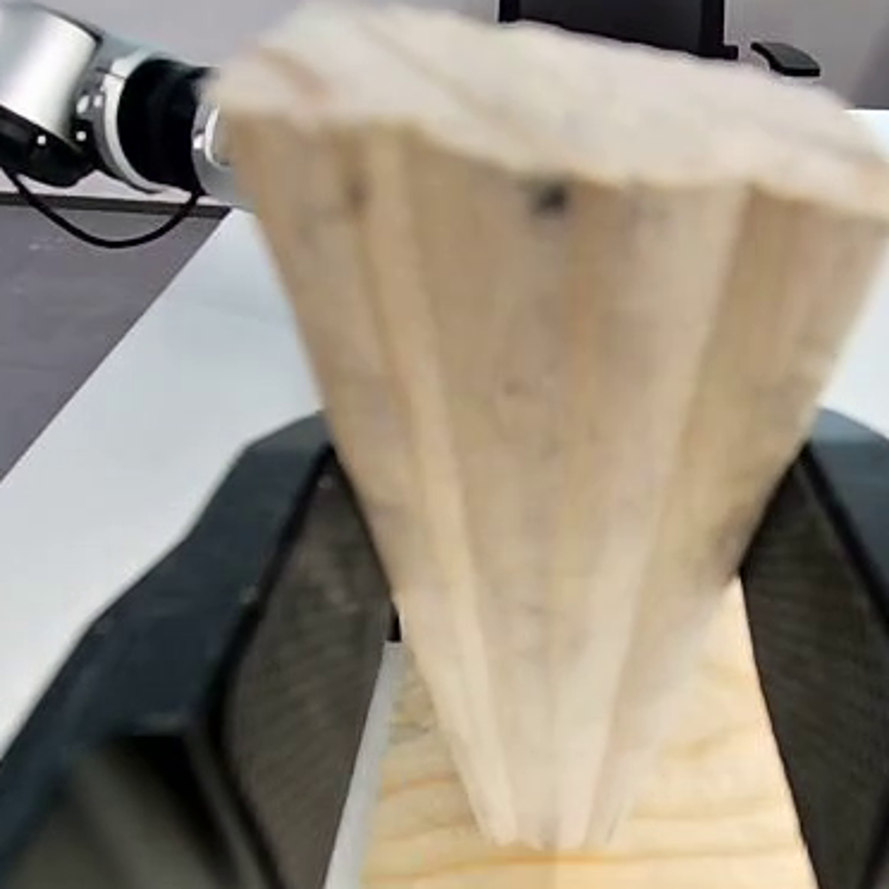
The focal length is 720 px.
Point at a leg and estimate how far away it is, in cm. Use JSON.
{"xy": [550, 426], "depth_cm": 6.4}
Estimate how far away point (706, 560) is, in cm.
7.7
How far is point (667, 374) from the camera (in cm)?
6.1
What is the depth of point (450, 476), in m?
0.07
